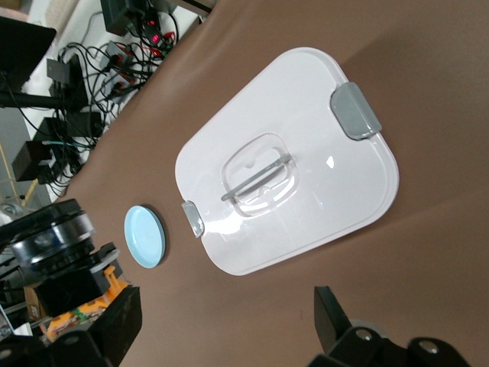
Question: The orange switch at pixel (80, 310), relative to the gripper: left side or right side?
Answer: left

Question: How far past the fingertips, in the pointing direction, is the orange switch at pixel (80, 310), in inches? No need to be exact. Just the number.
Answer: 3

